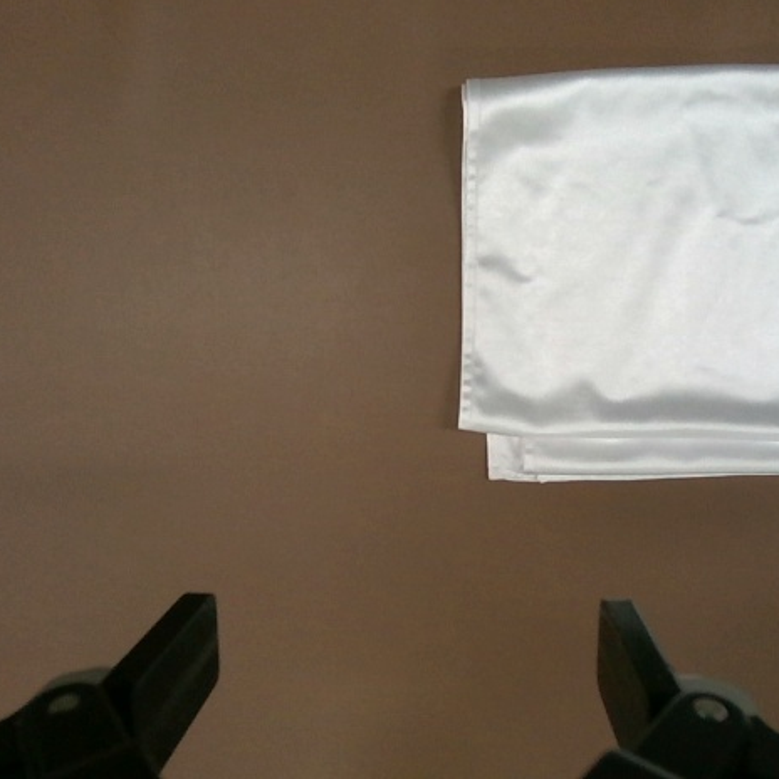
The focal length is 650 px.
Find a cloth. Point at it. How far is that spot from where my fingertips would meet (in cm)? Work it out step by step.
Where the fingertips would meet: pixel (409, 629), depth ≈ 16.4 cm
Cloth: pixel (722, 259), depth ≈ 57.5 cm
Forward = object depth − fingertip depth = 57.5 − 16.4 = 41.1 cm
Right of the fingertips ≈ 25.2 cm
Down from the fingertips ≈ -17.2 cm
Distance = √(forward² + right² + down²) = √(41.1² + 25.2² + (-17.2)²) = 51.2 cm
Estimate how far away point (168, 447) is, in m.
0.609
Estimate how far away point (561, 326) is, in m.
0.583
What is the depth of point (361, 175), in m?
0.586
